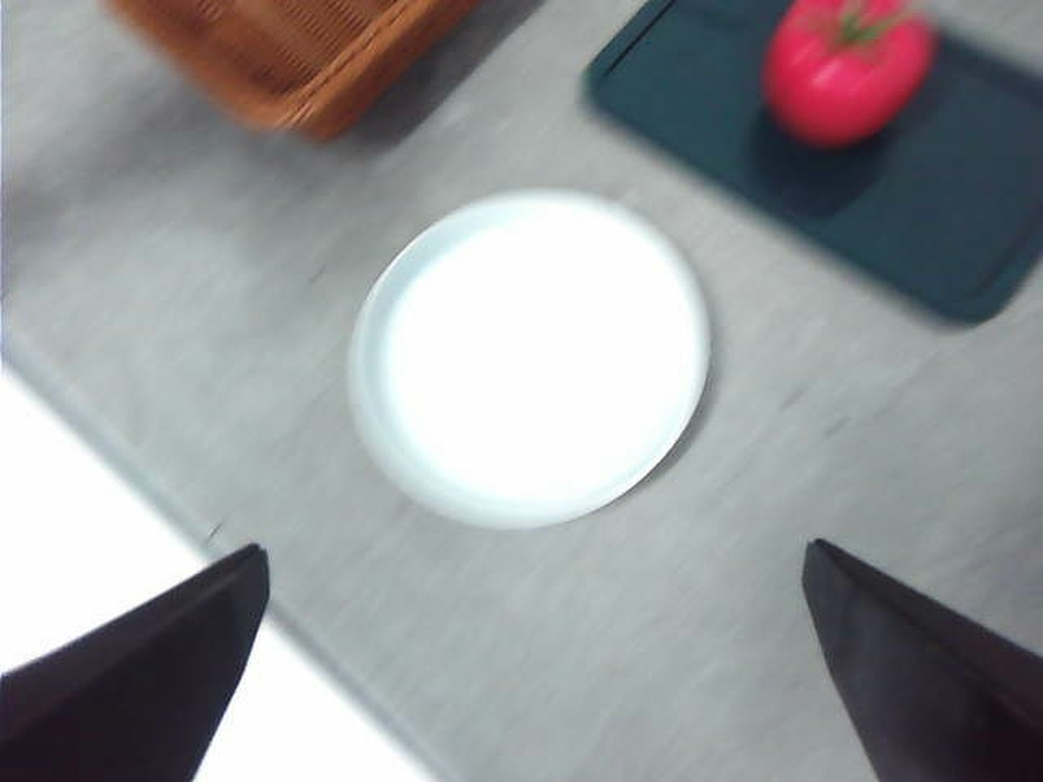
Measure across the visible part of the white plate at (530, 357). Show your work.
True span ≈ 18.3 cm
Edges: (412, 242), (645, 475)
Apparent span = √((645 − 412)² + (475 − 242)²) = 330 px
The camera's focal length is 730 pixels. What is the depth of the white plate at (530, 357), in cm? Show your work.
Distance from the camera = focal length × true span ÷ apparent span = 730 × 18.3 ÷ 330 = 40.5 cm
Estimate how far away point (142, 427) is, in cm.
42.1
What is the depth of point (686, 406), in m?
0.37
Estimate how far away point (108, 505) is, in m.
0.41
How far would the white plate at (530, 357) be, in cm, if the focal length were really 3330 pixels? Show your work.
Distance from the camera = focal length × true span ÷ apparent span = 3330 × 18.3 ÷ 330 = 184.7 cm
